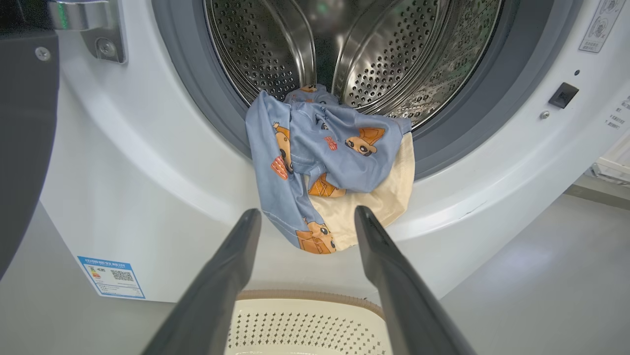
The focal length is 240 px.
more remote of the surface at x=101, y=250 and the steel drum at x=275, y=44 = the steel drum at x=275, y=44
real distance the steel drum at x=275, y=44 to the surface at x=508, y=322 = 81.2 centimetres
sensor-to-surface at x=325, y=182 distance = 23.0 centimetres
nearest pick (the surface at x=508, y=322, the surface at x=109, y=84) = the surface at x=109, y=84
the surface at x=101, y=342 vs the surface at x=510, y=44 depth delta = 10.3 centimetres
